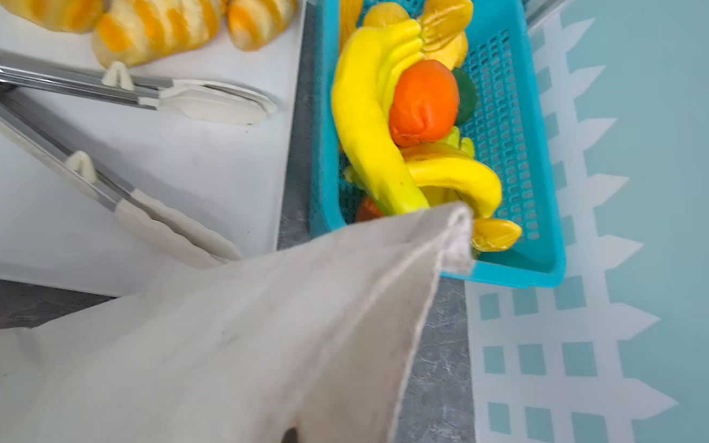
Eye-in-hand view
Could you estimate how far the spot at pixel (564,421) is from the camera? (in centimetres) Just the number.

36

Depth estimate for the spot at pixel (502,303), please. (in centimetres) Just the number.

44

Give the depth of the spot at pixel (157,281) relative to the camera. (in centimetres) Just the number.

26

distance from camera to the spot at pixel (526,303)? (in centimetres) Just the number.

42

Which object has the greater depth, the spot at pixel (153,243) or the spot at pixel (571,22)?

spot at pixel (571,22)

